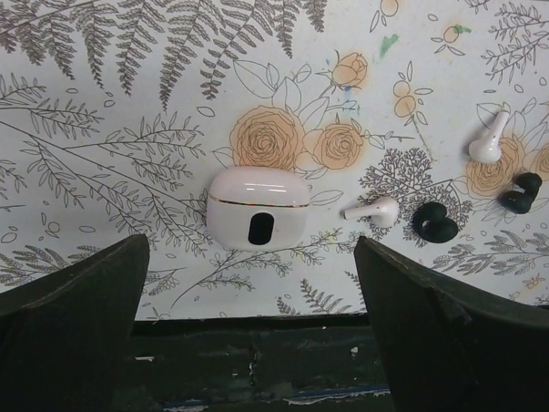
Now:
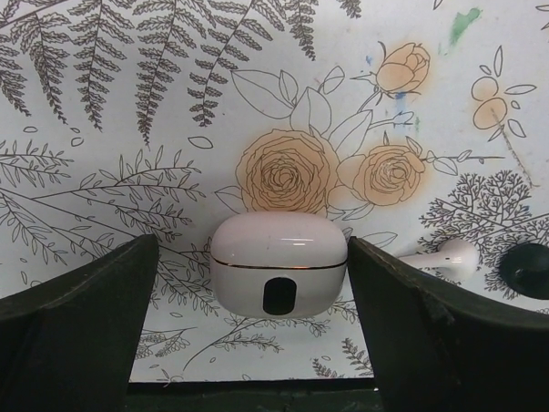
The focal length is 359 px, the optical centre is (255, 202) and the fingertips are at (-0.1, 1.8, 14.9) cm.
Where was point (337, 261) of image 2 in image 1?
[304, 202]
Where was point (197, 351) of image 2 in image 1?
[184, 290]
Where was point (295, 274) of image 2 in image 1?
[274, 211]
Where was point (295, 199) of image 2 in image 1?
[272, 160]
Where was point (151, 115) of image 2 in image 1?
[171, 87]
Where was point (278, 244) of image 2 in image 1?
[261, 188]
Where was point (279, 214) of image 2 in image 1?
[262, 169]
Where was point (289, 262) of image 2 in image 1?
[270, 201]
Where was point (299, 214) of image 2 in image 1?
[276, 169]
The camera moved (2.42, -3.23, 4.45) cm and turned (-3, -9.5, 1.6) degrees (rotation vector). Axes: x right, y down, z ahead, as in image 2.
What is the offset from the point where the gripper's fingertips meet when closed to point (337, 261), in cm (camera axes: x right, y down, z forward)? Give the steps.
Match in image 1: (304, 202)
Lens distortion: small
With the camera's turn undone = (304, 202) rotated by (3, 9.5, -1.6) degrees = (366, 181)
Parallax in y = 181 − 261 = -80 px
Pixels from centre = 181 − 202 = -21 px
Depth = (focal length × move down − pixels from centre × move ahead) ÷ parallax = (359 × (-3.23) − (-21) × 4.45) ÷ (-80) = (-1159.57 − (-93.45)) ÷ (-80) = -1066.12 ÷ (-80) = 13.3 cm
Right of the camera = (x − centre x) × depth ÷ focal length = (337 − 255) × 13.3 ÷ 359 = 3.0 cm
Down from the camera = (y − centre y) × depth ÷ focal length = (261 − 202) × 13.3 ÷ 359 = 2.2 cm
From the fingertips = (right, down, depth) − fingertips = (3.0, 2.2, 13.3) − (-0.1, 1.8, 14.9) = (3.1, 0.4, -1.6) cm
Between the fingers? maybe
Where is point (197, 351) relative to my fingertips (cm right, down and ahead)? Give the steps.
Match in image 1: (184, 290)
Lens distortion: small
With the camera's turn undone = (184, 290) rotated by (3, 9.5, -1.6) degrees = (247, 270)
Parallax in y = 270 − 351 = -81 px
Pixels from centre = 270 − 202 = 68 px
Depth = (focal length × move down − pixels from centre × move ahead) ÷ parallax = (359 × (-3.23) − 68 × 4.45) ÷ (-81) = (-1159.57 − 302.6) ÷ (-81) = -1462.17 ÷ (-81) = 18.1 cm
Right of the camera = (x − centre x) × depth ÷ focal length = (197 − 255) × 18.1 ÷ 359 = -2.9 cm
Down from the camera = (y − centre y) × depth ÷ focal length = (351 − 202) × 18.1 ÷ 359 = 7.5 cm
From the fingertips = (right, down, depth) − fingertips = (-2.9, 7.5, 18.1) − (-0.1, 1.8, 14.9) = (-2.8, 5.7, 3.2) cm
Between the fingers? no
